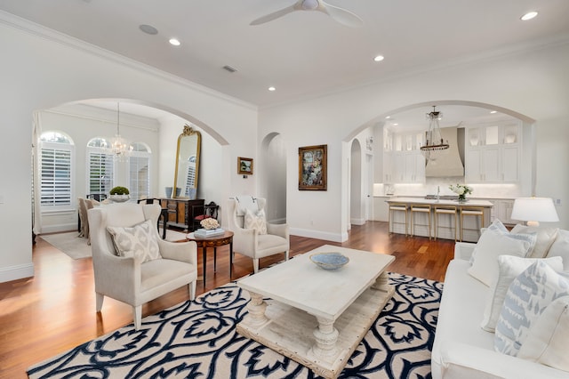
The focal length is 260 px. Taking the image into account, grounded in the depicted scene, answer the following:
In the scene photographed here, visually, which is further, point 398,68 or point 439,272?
point 398,68

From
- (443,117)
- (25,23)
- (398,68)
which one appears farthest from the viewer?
(443,117)

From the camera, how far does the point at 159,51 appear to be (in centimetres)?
378

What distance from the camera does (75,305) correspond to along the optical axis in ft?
8.62

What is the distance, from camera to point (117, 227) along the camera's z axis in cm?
251

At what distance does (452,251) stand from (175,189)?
695 centimetres

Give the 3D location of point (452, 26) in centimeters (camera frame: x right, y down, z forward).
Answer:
(202, -196, 316)

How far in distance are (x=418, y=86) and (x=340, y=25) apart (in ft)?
6.63

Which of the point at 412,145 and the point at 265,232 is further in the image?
the point at 412,145

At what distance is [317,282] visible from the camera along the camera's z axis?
6.89 ft

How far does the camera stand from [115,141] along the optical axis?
643 centimetres

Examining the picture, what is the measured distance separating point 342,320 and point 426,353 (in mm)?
618

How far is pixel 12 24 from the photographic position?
3.08m

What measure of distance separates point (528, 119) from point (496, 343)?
390 centimetres

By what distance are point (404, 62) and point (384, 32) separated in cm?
105

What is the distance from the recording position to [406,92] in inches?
177

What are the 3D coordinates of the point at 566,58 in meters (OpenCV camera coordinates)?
(3.69, -1.71, 3.43)

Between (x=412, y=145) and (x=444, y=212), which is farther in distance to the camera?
(x=412, y=145)

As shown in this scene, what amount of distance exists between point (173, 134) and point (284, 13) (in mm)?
6567

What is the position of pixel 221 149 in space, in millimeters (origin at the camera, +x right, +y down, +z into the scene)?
(-1538, -971, 6434)

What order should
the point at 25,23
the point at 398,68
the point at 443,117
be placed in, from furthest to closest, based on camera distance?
the point at 443,117, the point at 398,68, the point at 25,23

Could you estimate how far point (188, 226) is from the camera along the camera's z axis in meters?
6.66

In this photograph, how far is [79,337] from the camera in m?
2.09
